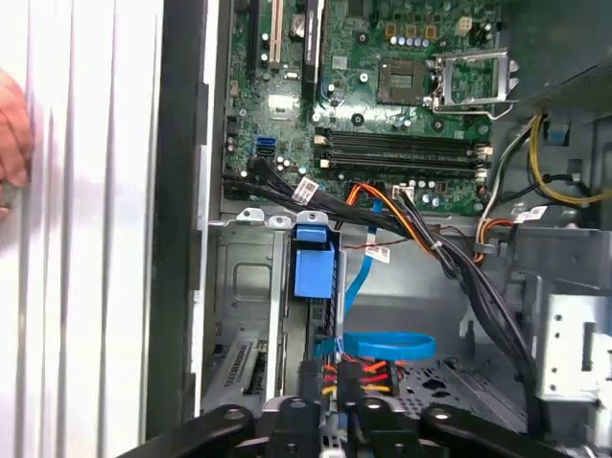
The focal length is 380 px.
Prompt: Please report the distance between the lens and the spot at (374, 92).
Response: 353mm

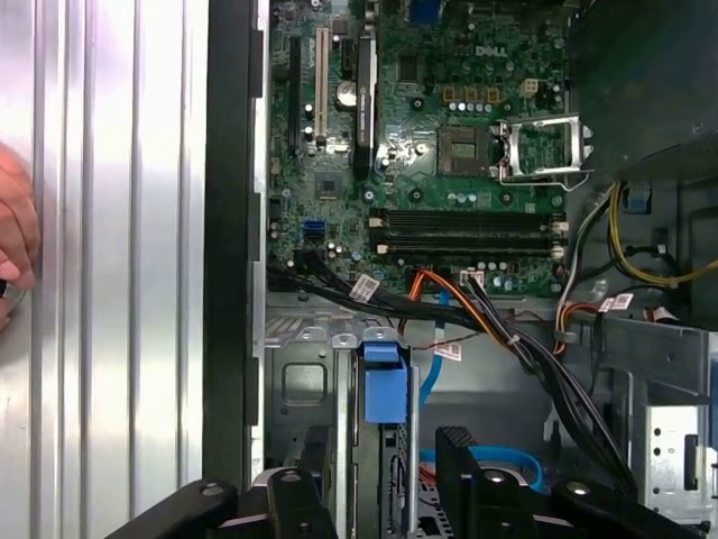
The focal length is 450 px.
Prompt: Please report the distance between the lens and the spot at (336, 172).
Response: 359mm

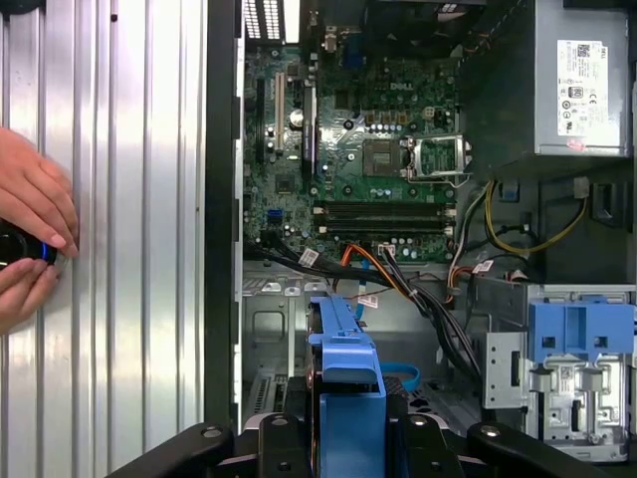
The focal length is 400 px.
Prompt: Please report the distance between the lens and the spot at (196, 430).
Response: 109mm

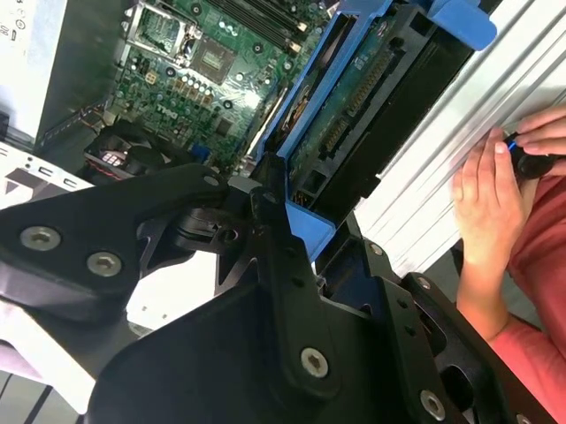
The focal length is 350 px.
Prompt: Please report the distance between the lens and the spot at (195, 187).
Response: 103mm

